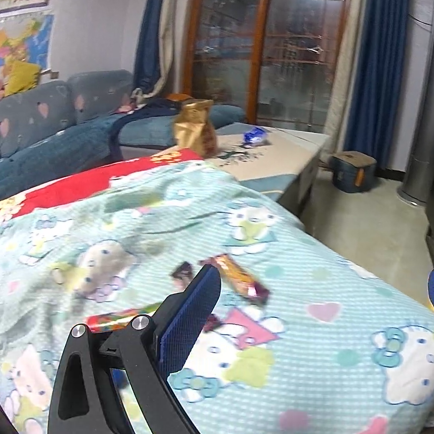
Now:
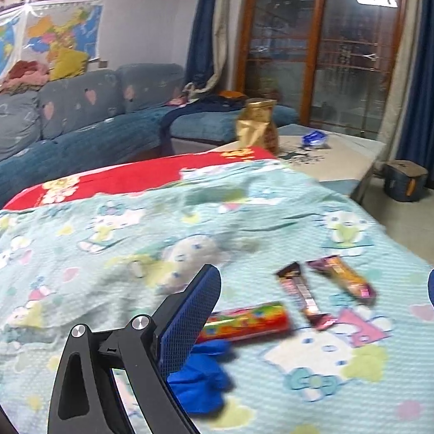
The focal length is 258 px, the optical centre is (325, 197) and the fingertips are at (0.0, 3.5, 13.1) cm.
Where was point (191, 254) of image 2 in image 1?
[100, 259]
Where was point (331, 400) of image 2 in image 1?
[210, 403]
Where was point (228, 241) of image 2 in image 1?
[133, 244]
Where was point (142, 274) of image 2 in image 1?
[62, 280]
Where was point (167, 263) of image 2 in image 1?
[80, 269]
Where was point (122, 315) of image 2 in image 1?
[46, 319]
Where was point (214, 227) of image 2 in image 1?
[121, 232]
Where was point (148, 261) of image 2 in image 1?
[66, 268]
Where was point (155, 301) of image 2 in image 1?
[72, 305]
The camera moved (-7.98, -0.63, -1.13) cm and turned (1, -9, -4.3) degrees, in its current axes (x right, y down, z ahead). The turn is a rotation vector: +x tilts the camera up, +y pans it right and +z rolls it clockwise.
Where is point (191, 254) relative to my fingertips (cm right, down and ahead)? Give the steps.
Match in image 1: (100, 259)
Lens distortion: too large to triangulate
Depth by eye ≈ 24.9 cm
Right of the camera ≈ -14.7 cm
Down from the camera ≈ 6.2 cm
From the fingertips = (right, down, depth) − fingertips = (-14.7, 6.2, 24.9) − (0.0, 3.5, 13.1) = (-14.7, 2.7, 11.8) cm
Between the fingers? no
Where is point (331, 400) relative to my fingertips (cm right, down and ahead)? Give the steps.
Match in image 1: (210, 403)
Lens distortion: too large to triangulate
Depth by eye ≈ 15.1 cm
Right of the camera ≈ 0.4 cm
Down from the camera ≈ 15.5 cm
From the fingertips = (right, down, depth) − fingertips = (0.4, 15.5, 15.1) − (0.0, 3.5, 13.1) = (0.4, 12.0, 2.0) cm
Between the fingers? no
